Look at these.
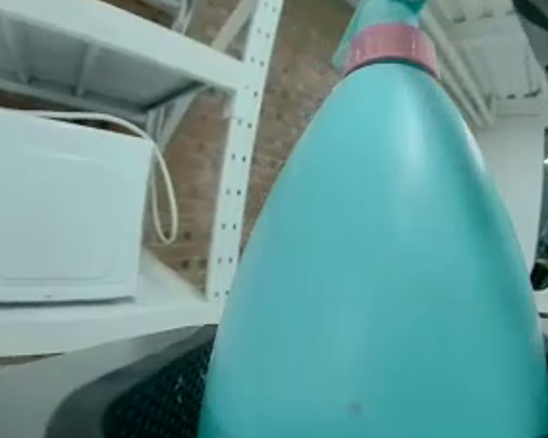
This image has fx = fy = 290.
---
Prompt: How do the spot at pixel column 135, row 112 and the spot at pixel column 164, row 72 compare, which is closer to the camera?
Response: the spot at pixel column 164, row 72

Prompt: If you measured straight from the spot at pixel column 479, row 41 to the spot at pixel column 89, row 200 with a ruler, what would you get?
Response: 2699 mm

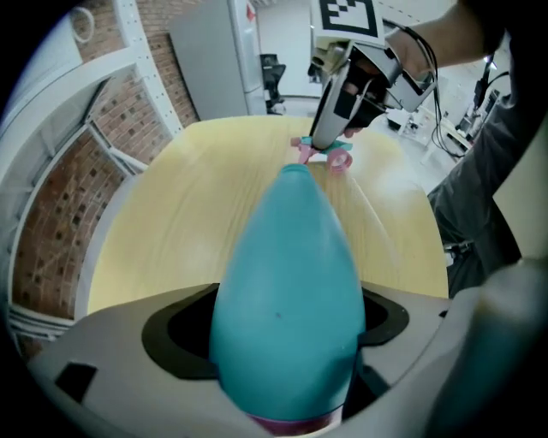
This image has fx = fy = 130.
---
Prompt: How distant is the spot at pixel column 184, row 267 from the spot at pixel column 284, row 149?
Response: 246 mm

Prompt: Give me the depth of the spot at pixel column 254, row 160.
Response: 213 mm

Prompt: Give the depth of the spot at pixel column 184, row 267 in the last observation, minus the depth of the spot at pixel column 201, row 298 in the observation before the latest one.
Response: -416 mm

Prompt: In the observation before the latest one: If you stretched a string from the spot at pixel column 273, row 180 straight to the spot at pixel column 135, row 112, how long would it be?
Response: 720 mm

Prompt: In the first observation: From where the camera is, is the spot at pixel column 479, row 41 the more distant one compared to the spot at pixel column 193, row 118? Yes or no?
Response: yes

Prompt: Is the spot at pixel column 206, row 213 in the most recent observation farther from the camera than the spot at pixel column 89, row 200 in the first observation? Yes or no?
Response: no

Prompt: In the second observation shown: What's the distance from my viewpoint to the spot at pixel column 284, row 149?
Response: 225 mm

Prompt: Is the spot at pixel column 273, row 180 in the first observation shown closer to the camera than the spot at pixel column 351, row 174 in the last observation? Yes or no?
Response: no

